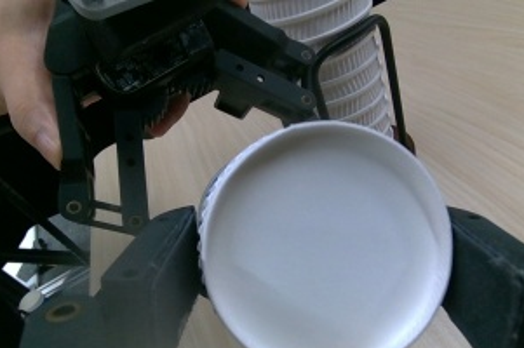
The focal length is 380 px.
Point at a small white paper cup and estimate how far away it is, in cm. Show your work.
Position in the image: (324, 230)
Edge pixels: (204, 271), (449, 226)
Size in pixels = sqrt((449 - 204)**2 + (271 - 226)**2) = 249 px
Real size ~ 5.5 cm
Distance = focal length * real size / size in pixels = 380 * 5.5 / 249 = 8.4 cm
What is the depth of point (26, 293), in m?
1.345
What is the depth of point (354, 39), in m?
0.231
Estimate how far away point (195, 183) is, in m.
0.414
